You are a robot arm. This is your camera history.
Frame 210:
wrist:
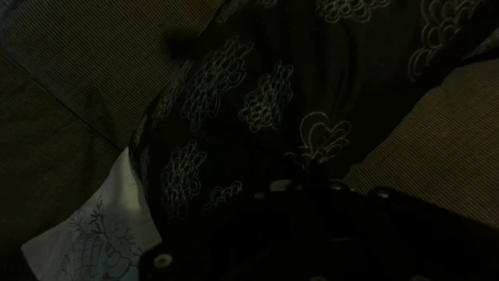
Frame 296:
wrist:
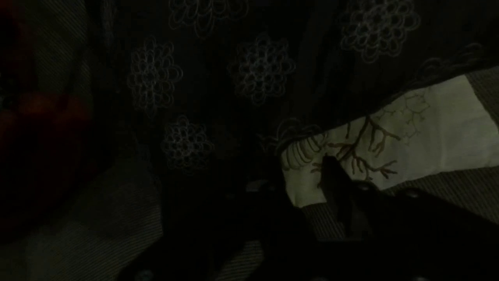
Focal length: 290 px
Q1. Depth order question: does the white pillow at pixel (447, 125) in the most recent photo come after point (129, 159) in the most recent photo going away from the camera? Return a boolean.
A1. False

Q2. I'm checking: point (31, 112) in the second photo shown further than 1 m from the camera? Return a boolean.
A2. False

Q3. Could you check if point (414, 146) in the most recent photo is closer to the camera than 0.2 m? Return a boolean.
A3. False

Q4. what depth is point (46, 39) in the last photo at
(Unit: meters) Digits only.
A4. 0.467

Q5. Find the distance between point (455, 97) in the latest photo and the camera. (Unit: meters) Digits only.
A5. 0.343

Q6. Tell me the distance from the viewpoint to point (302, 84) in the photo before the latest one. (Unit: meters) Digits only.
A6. 0.157

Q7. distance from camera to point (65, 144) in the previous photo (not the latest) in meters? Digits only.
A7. 0.610

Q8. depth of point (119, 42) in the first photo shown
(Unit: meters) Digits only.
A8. 0.558

